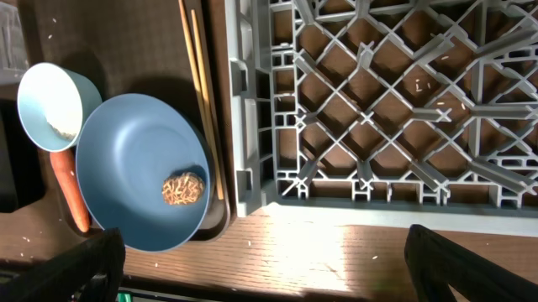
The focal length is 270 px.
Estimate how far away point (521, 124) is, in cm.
24.9
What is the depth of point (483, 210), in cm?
26.3
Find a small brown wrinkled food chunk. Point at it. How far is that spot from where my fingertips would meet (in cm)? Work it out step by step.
Where the fingertips would meet: pixel (265, 249), depth ≈ 9.5 cm
Small brown wrinkled food chunk: pixel (183, 187), depth ≈ 35.1 cm
Forward = object depth - fingertip depth = 35.1 - 9.5 = 25.6 cm
Right of the fingertips ≈ -10.6 cm
Down from the fingertips ≈ 1.4 cm
Distance = sqrt(forward^2 + right^2 + down^2) = sqrt(25.6^2 + (-10.6)^2 + 1.4^2) = 27.7 cm
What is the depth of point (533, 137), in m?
0.250
